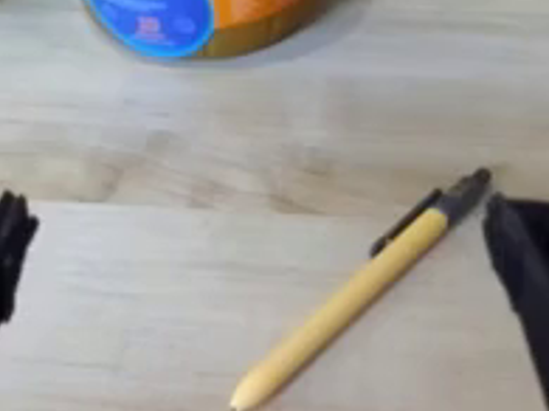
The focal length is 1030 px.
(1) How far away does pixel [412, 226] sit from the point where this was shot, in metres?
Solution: roughly 0.387 metres
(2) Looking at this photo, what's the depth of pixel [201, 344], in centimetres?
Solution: roughly 35.8 centimetres
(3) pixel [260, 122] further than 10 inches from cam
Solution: yes
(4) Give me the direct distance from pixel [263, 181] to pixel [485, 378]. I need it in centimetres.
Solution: roughly 12.1 centimetres
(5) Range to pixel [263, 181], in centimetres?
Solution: roughly 41.5 centimetres
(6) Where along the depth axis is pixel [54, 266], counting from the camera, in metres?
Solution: roughly 0.383 metres
